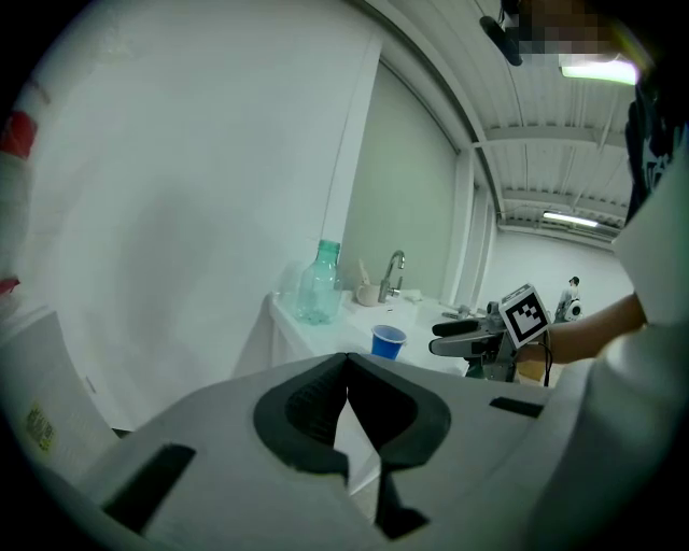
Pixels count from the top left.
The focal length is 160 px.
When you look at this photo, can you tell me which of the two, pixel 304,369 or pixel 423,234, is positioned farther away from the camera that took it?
Pixel 423,234

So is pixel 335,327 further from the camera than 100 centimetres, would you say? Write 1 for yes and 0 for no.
0

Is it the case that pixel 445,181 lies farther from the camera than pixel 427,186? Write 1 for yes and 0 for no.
1

